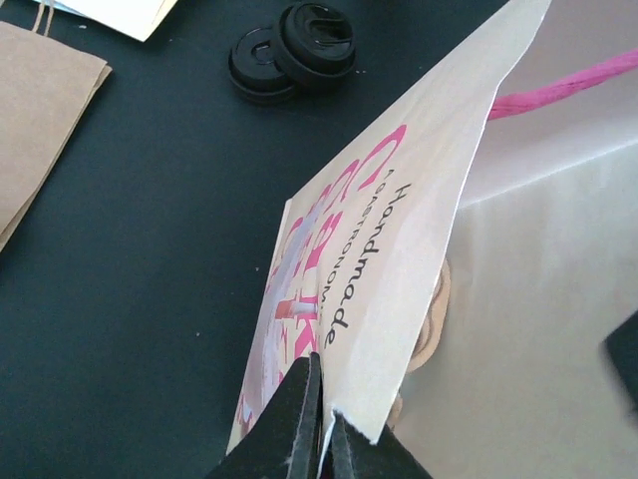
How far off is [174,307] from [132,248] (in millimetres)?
74

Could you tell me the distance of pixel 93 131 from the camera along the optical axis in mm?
415

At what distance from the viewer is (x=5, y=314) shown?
14.35 inches

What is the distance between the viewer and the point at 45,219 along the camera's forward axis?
15.33 inches

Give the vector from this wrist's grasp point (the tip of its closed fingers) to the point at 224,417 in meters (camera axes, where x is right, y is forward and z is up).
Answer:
(-0.082, 0.236, -0.117)

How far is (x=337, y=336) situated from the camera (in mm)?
81

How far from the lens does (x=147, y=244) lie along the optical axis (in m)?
0.378

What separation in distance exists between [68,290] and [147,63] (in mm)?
260

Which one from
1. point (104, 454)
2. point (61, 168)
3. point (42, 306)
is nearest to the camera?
point (104, 454)

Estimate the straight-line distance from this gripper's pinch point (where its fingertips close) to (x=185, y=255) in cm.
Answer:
30.6

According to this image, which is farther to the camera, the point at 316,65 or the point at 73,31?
the point at 73,31

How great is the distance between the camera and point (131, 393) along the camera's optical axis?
0.341 m

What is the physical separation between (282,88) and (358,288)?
14.13 inches

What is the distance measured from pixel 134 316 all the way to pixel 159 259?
0.185 ft

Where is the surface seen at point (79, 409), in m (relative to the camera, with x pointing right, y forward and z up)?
(-0.211, 0.339, -0.147)

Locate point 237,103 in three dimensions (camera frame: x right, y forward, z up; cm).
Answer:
(-8.9, 41.7, 14.8)

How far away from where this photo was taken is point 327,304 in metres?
0.094

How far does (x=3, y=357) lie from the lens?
354 millimetres

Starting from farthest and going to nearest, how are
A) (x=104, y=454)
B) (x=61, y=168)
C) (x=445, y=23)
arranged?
(x=445, y=23)
(x=61, y=168)
(x=104, y=454)

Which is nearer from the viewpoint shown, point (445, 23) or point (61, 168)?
point (61, 168)

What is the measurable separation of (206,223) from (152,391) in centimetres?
15.9

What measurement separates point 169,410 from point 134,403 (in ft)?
0.109

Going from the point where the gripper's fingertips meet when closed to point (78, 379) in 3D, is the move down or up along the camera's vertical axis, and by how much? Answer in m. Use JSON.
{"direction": "down", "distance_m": 0.090}

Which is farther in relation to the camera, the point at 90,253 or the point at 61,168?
the point at 61,168

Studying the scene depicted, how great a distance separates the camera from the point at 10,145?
40.0 cm

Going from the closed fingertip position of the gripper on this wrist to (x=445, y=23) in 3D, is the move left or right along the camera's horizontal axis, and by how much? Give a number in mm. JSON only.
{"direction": "right", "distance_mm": 139}

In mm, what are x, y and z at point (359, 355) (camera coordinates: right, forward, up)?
(7, 72, -21)
